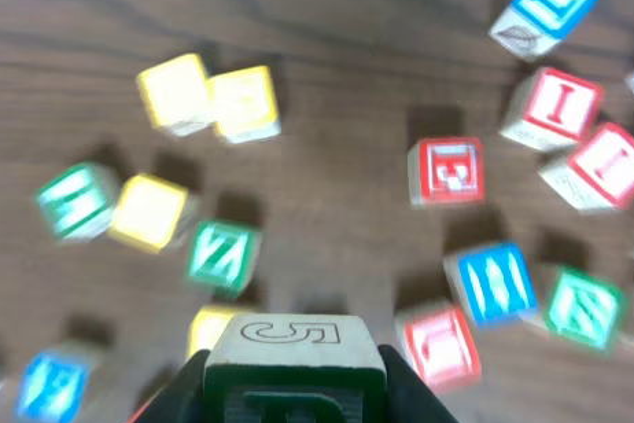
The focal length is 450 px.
- Reading the image from right to left, which do you come to first, the green cube @ x=588, y=304 or the yellow cube @ x=246, y=110?
= the green cube
- For a person facing the camera, which one is on their right, the yellow cube @ x=246, y=110 or the green cube @ x=588, y=304?
= the yellow cube
- Rejecting the object shown higher in the frame, which of the yellow cube @ x=246, y=110 or the green cube @ x=588, y=304 would be chosen?
= the green cube
